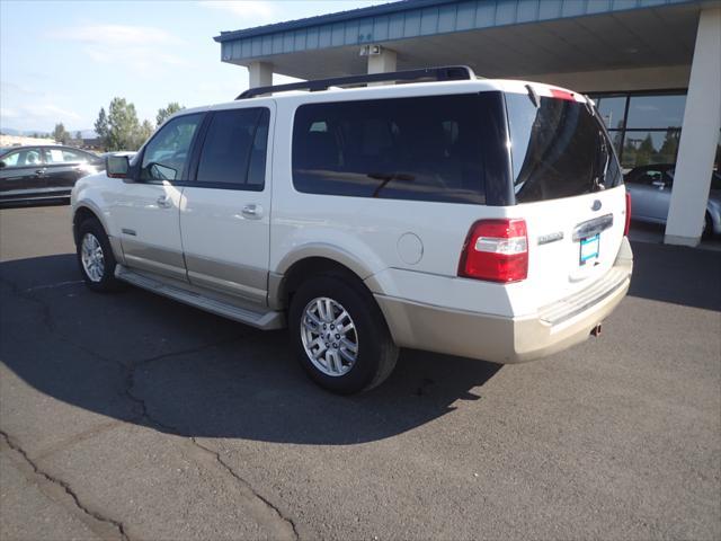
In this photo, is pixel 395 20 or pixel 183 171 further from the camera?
pixel 395 20

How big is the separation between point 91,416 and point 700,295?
21.2 feet

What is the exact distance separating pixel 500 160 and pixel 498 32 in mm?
8621

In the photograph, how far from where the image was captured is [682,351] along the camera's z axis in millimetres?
4648

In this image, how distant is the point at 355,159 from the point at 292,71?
1384 centimetres

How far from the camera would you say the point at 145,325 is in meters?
5.02

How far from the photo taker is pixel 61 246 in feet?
28.5

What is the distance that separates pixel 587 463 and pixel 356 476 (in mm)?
1259

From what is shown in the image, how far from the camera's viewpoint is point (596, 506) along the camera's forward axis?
8.57ft

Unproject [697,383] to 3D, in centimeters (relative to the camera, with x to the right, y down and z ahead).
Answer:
(248, 83, 402)

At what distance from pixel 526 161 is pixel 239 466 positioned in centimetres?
224

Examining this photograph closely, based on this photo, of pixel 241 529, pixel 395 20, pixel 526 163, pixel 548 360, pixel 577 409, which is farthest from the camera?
pixel 395 20

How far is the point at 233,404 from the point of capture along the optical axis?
3578mm

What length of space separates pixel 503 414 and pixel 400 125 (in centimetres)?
192

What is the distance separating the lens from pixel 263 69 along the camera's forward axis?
15.0 m

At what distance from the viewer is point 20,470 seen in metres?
2.83

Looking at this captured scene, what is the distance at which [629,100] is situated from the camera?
14.1 metres

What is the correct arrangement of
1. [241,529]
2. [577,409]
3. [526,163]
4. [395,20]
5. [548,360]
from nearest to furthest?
[241,529] → [526,163] → [577,409] → [548,360] → [395,20]

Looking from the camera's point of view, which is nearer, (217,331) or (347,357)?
(347,357)

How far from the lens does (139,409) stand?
3.47 metres

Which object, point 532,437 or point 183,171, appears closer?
point 532,437

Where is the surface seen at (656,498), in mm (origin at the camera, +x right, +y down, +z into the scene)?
(1452, 1120, 2684)

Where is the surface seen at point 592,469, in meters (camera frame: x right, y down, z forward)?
(1.23, 1.06, 2.92)
